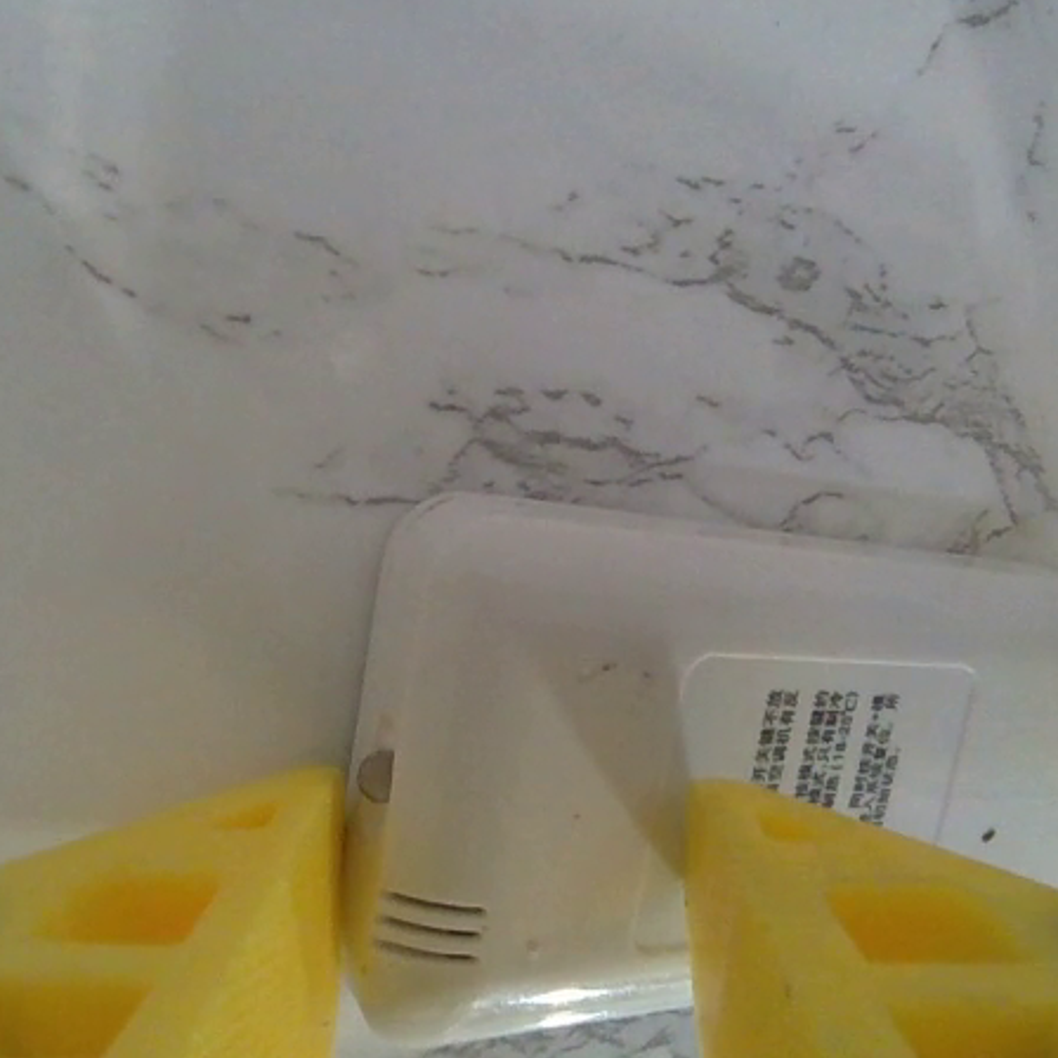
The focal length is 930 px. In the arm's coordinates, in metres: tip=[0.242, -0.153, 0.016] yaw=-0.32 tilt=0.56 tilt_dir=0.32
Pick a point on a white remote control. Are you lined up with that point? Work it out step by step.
White remote control: pixel (539, 728)
Spot straight below the gripper: (521, 822)
Error right in the picture ≈ -0.004 m
Error up in the picture ≈ 0.015 m
Picture right, in the arm's axes = (cos(yaw), sin(yaw)) = (cos(-0.32), sin(-0.32)) = (0.949, -0.315)
Picture up, in the arm's axes = (-sin(yaw), cos(yaw)) = (0.315, 0.949)
Move = error right · picture right + error up · picture up = -0.004 · (0.949, -0.315) + 0.015 · (0.315, 0.949) = (0.001, 0.015) m
Target = tip + move = (0.242, -0.153) + (0.001, 0.015) = (0.243, -0.138) m
Length of the move = √(0.001² + 0.015²) = 0.015 m
Lined up (within 0.02 m)? 0.015 < 0.02, so yes
